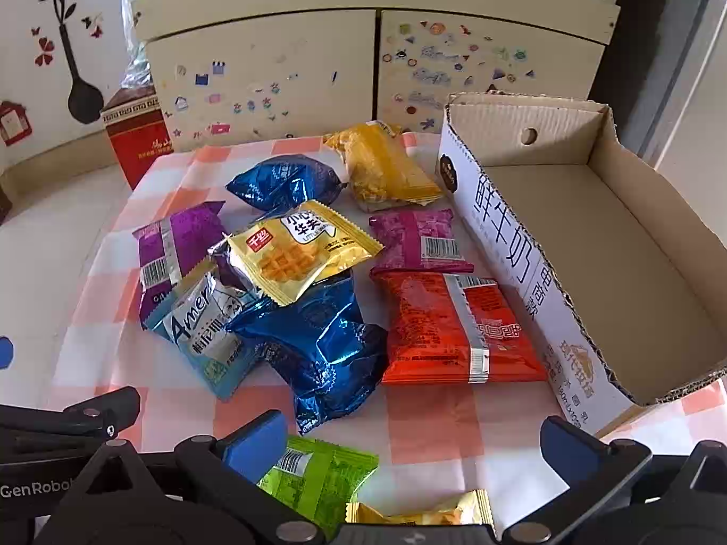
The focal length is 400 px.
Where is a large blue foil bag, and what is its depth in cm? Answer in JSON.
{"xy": [319, 344], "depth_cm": 19.9}
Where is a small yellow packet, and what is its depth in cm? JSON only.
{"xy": [425, 514], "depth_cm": 19.6}
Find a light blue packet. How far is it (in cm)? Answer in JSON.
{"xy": [203, 333], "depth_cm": 23.7}
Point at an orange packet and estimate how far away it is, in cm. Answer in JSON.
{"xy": [380, 168], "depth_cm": 31.1}
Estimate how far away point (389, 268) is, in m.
0.272
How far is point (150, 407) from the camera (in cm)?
21.9
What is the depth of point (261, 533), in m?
0.054
